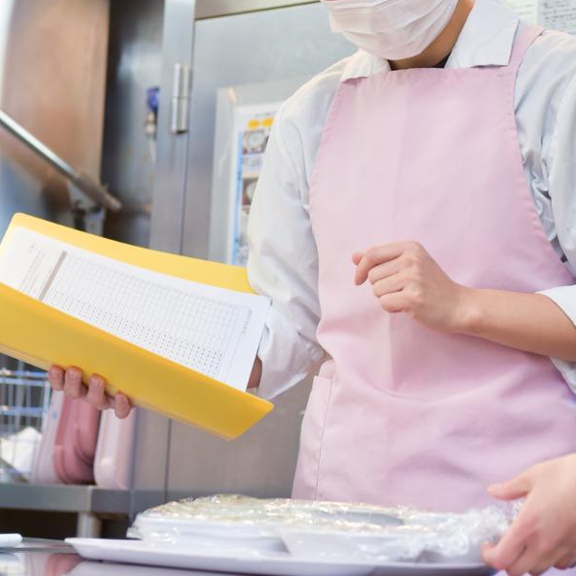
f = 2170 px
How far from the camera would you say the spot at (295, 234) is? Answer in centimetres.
235.5 centimetres
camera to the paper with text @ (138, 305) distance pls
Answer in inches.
85.1 inches
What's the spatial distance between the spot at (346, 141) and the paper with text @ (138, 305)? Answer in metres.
0.309 metres
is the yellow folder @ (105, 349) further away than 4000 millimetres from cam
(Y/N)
N
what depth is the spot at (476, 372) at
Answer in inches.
84.4 inches
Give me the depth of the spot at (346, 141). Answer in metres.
2.327 metres
